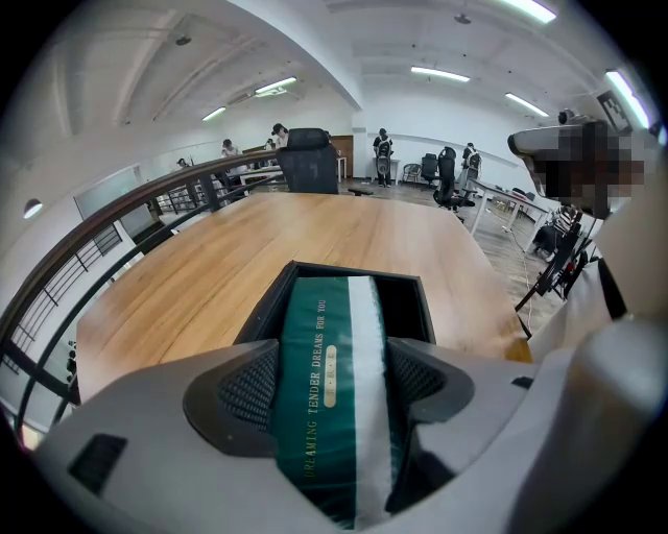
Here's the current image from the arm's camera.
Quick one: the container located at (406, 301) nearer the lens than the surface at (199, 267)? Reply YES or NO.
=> YES
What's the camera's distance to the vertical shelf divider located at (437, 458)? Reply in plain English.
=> I can't tell, because I don't see any vertical shelf divider.
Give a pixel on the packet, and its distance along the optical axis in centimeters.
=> (326, 312), 9.7cm
